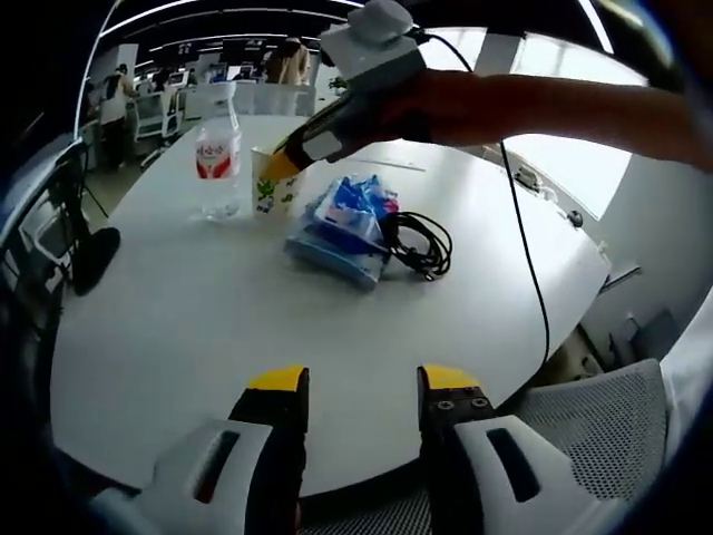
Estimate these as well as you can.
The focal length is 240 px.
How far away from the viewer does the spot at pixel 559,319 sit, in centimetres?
29.7
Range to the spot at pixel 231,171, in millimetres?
222
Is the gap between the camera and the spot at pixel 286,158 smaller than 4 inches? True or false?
False.
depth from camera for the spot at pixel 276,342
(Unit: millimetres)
175
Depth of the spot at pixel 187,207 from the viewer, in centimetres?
26.1
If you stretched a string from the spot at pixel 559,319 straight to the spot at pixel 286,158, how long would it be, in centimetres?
46.3
